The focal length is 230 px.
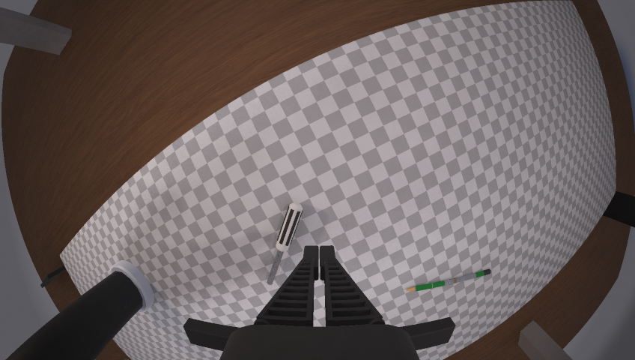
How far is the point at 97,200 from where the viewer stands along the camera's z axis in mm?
1026

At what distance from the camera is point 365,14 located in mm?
847

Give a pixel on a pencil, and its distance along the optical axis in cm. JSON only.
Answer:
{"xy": [448, 281], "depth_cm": 23.7}

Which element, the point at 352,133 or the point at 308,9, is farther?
the point at 308,9

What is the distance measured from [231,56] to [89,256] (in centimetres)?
95.4

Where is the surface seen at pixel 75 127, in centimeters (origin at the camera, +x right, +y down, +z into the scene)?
(-176.4, -38.4, 94.6)

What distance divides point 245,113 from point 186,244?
0.566ft

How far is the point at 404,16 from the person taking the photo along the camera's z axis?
841 mm

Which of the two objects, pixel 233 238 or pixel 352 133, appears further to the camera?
pixel 233 238

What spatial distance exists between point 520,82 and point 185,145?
0.430m

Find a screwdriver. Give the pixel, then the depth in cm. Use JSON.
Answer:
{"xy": [285, 236], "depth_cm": 22.0}

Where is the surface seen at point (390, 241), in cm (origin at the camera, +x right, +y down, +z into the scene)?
(8.0, 6.7, 23.4)

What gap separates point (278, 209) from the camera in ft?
0.757

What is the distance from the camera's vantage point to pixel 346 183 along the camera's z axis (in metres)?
0.225

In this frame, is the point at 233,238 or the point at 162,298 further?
the point at 162,298

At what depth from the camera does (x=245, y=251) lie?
240 millimetres

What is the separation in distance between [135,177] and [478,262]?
46.7 cm

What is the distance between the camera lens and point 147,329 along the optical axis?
0.276 m

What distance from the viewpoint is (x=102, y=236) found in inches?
9.71
